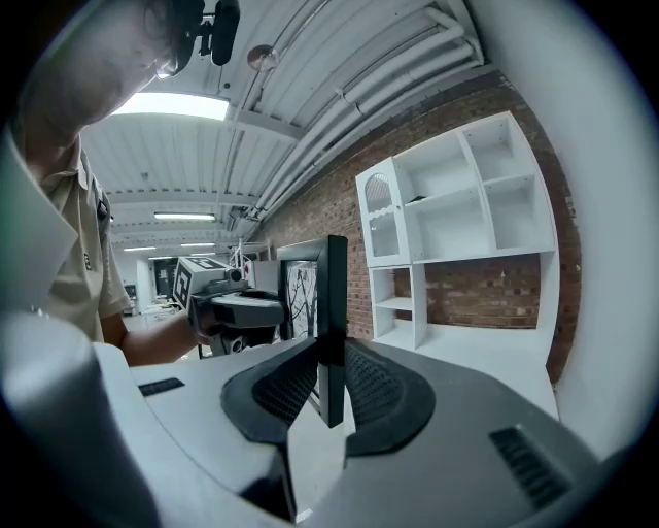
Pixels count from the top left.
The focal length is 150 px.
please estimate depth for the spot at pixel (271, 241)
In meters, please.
Estimated at 3.340 meters.

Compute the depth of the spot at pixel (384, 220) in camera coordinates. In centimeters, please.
The spot at pixel (384, 220) sits about 93.0 centimeters away.

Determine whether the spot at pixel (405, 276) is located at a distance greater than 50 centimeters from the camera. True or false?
true

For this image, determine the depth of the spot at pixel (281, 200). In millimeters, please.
2776 millimeters, roughly.

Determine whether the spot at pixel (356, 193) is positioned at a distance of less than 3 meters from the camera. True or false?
true

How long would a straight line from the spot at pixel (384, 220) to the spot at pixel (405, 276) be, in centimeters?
50.4 centimeters or so.

